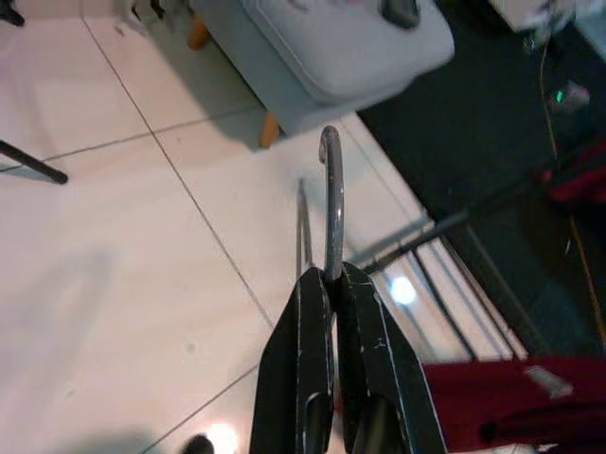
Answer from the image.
### Would you say the surface at (94, 39) sits under 200 centimetres away from the camera?
Yes.

### I wonder if the surface at (311, 307) is further away from the camera than the surface at (69, 130).
No.

### How far is the surface at (374, 47) away from the surface at (94, 39), in cm? Just the number.
68.6

### is the camera less than 200 centimetres away from the surface at (72, 97)
Yes.

### What's the camera depth reading for the surface at (402, 186), in cm? Just the number.
127.6

